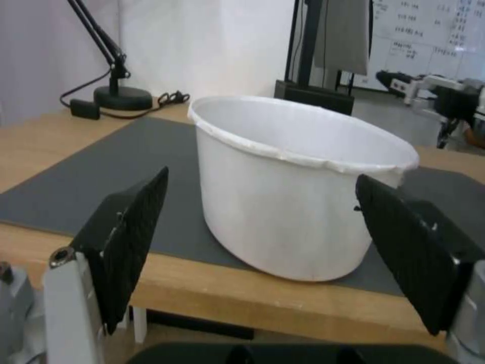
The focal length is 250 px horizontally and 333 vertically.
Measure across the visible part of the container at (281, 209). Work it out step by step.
Physical size ≈ 21.2 cm
Opposite edges: (263, 270), (312, 106)
Apparent size = √((312 − 263)² + (270 − 106)²) = 171 px
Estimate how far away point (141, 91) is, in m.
0.694
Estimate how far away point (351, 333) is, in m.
0.217
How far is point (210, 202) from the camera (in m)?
0.241
